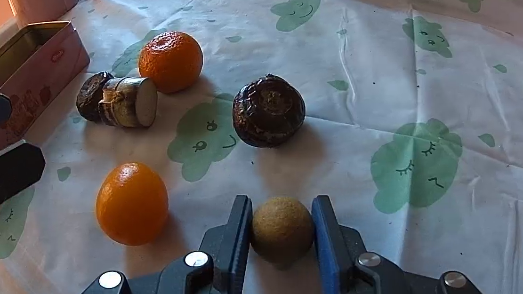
(1) Quick one: is the dark brown fruit at (x=269, y=109) under 90 mm wide?
Solution: Yep.
(2) Who's closer to the camera, the small yellow-green fruit at (x=282, y=224) or the dark brown fruit at (x=269, y=109)?
Solution: The small yellow-green fruit.
